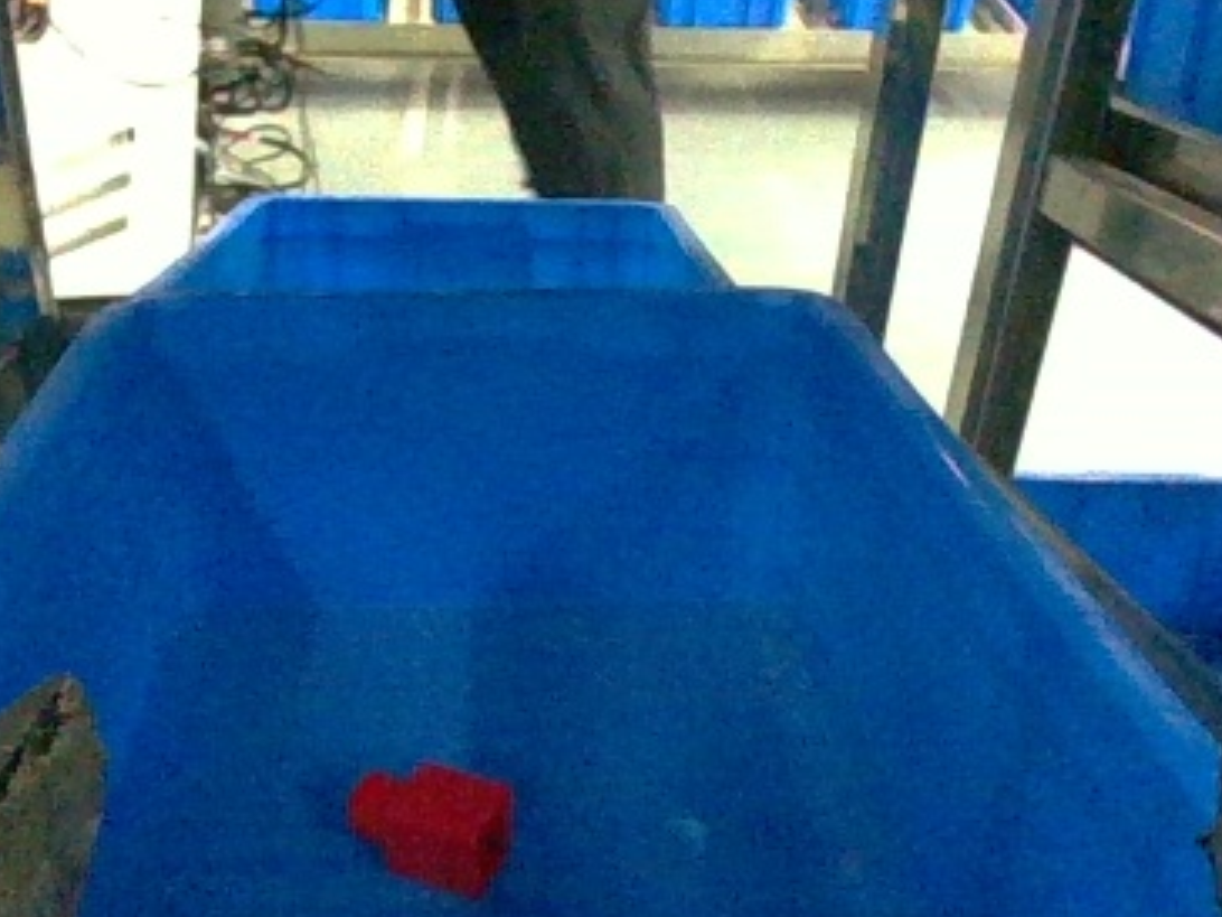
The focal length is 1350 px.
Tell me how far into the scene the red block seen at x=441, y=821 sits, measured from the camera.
49.2 cm

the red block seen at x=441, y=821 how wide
4.1 cm

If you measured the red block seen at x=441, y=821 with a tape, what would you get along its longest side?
6.2 cm

